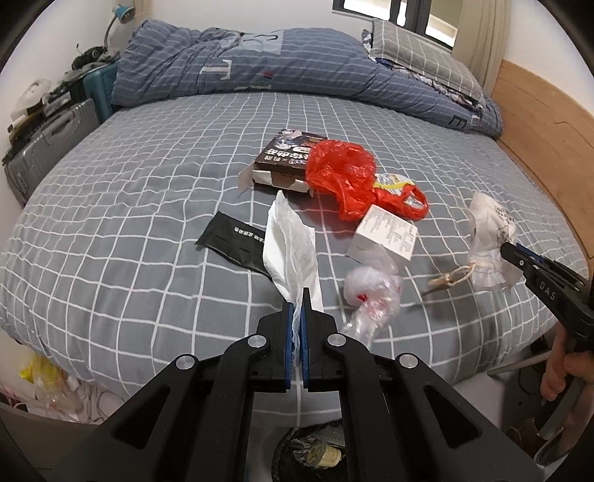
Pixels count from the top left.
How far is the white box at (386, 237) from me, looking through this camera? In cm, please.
24.1
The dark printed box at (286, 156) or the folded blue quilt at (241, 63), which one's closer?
dark printed box
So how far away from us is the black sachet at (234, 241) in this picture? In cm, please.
25.5
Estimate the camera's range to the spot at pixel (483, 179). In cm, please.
47.5
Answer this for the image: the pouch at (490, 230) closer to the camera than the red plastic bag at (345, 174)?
Yep.
